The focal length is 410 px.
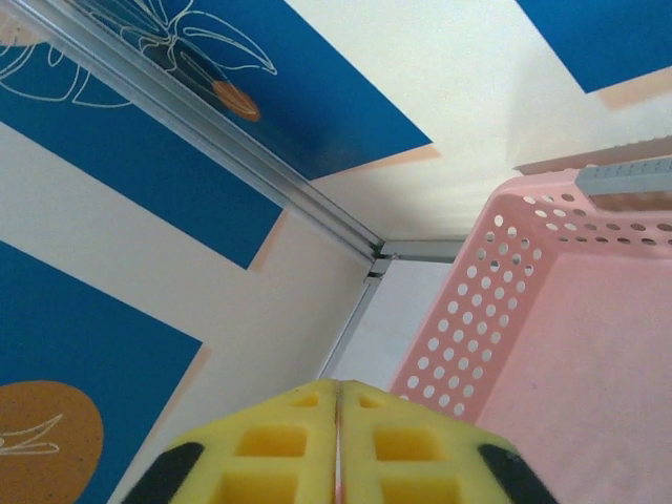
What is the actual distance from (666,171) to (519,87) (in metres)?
0.09

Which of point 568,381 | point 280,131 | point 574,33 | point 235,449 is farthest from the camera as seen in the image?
point 280,131

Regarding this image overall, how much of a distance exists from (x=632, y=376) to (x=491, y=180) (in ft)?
0.55

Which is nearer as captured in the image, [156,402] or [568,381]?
[568,381]

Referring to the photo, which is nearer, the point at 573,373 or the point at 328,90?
the point at 573,373

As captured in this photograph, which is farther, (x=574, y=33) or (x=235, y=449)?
(x=574, y=33)

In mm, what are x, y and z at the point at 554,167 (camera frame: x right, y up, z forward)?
(153, 58, 283)

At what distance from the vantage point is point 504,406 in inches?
11.50

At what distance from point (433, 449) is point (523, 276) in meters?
0.28

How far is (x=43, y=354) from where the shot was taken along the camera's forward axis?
17.80 inches

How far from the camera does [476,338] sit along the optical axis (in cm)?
30.0

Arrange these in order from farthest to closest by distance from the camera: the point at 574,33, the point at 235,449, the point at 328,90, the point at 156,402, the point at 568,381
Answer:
the point at 156,402
the point at 328,90
the point at 568,381
the point at 574,33
the point at 235,449

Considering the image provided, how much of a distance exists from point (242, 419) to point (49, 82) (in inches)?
20.78

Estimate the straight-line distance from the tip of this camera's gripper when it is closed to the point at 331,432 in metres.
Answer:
0.03

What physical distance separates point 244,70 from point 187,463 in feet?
1.25

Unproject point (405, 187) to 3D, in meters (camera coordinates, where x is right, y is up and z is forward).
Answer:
(0.074, 0.066, 0.423)

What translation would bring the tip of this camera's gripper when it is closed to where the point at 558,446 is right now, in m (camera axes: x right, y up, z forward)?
(0.136, -0.086, 0.156)

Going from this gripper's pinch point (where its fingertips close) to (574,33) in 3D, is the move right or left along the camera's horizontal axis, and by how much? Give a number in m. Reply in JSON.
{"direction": "right", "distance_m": 0.113}

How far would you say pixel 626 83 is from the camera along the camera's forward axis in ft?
0.67

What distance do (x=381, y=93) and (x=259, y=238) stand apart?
304 millimetres

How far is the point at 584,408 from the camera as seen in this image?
9.84 inches

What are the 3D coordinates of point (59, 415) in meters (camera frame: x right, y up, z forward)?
(-0.309, -0.184, 0.459)

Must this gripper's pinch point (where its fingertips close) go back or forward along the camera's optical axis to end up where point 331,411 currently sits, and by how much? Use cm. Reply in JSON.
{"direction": "back", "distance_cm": 1.9}

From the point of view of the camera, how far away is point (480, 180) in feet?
1.12

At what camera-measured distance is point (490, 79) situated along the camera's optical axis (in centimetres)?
24.4

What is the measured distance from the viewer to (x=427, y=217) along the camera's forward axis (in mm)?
459

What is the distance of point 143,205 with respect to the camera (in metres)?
0.49
